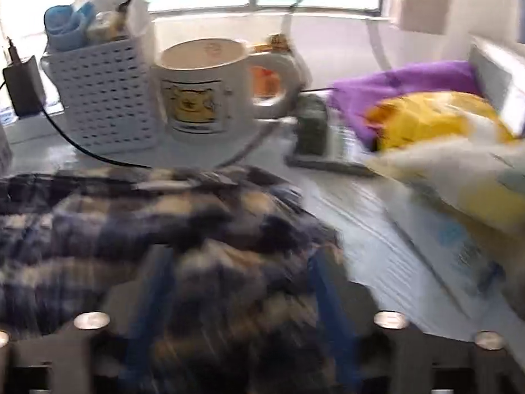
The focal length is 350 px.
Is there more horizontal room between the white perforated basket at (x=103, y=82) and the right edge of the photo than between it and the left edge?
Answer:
yes
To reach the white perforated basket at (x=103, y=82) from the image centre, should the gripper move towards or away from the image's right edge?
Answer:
away from
